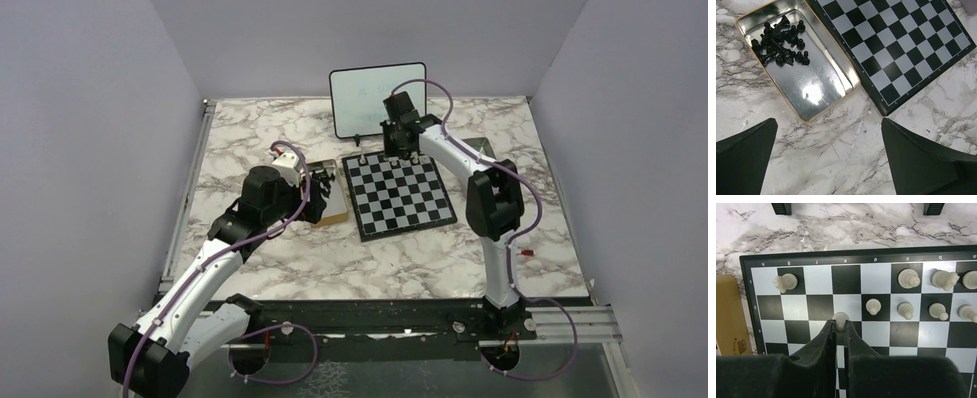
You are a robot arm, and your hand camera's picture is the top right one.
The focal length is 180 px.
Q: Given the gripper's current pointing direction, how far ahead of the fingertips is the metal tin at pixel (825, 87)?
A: 5.7 in.
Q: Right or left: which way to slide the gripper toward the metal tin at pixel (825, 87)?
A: Left.
